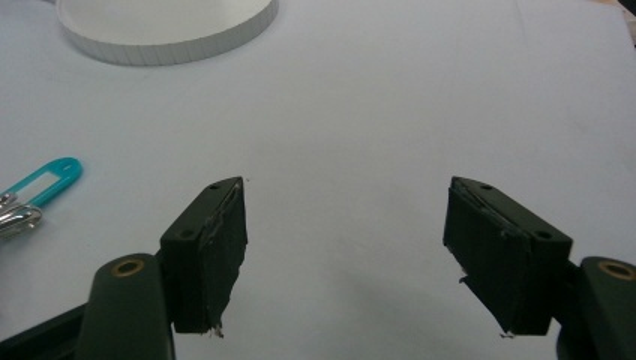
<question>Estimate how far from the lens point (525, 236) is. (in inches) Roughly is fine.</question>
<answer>about 3in</answer>
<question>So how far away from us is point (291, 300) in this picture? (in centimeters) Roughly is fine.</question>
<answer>about 13cm</answer>
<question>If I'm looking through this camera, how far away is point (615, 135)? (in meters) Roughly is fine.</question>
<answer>about 0.19m</answer>
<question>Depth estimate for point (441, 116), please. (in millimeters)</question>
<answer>about 199mm</answer>
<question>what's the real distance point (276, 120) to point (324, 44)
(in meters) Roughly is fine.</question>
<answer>about 0.09m</answer>
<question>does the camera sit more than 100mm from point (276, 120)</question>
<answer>yes</answer>
